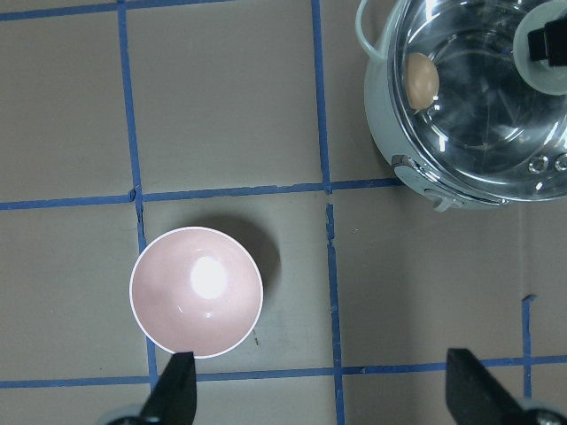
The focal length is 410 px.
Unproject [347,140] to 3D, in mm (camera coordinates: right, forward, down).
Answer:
(76, 508, -91)

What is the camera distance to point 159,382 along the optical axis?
12.4 cm

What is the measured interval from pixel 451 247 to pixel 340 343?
18.5 centimetres

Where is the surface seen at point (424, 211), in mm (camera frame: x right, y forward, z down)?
(173, 511, -4)

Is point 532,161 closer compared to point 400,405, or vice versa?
point 532,161

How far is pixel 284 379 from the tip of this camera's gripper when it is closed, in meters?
0.403

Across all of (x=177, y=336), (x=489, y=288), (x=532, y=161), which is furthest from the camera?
(x=489, y=288)

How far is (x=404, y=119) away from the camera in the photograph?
1.225 feet

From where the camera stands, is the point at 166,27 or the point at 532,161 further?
the point at 166,27

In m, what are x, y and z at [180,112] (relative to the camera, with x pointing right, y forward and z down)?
(-0.132, 0.512, -0.126)

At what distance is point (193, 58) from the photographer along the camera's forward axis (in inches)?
19.98

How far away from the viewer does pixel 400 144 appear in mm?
396

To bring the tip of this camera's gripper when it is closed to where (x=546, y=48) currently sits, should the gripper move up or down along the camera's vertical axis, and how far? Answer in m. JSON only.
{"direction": "up", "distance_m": 0.176}

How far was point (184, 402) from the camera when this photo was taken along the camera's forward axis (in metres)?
0.132

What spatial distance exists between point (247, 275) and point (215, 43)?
28.8 centimetres

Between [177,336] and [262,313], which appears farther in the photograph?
[262,313]

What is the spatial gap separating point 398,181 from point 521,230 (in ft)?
0.539

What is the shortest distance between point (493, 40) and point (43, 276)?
0.612 meters

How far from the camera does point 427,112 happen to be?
456 mm

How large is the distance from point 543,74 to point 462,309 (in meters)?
0.304

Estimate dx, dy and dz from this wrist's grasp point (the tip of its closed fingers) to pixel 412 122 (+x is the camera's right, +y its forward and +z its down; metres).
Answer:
(0.103, 0.214, -0.141)

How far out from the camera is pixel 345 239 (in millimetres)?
517

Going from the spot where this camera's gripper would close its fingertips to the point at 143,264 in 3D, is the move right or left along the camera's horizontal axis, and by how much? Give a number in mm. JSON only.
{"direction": "left", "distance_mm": 172}

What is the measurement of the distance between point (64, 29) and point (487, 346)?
0.664m

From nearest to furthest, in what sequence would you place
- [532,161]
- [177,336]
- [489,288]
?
[532,161]
[177,336]
[489,288]

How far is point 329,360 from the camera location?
528 millimetres

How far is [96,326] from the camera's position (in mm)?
535
